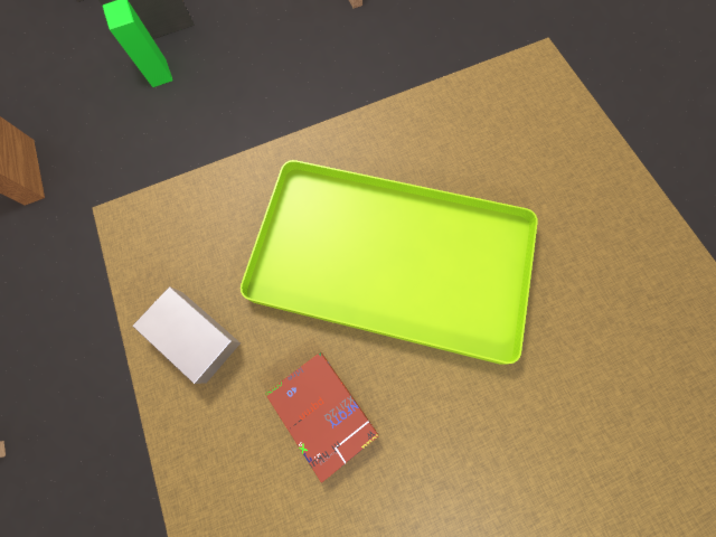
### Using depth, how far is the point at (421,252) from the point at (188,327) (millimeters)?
322

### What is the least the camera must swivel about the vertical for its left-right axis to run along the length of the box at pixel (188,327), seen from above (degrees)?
38

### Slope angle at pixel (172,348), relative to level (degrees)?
0

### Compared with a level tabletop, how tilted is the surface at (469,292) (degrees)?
0

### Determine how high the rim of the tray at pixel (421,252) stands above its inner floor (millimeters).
22

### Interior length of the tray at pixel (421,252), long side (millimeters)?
365

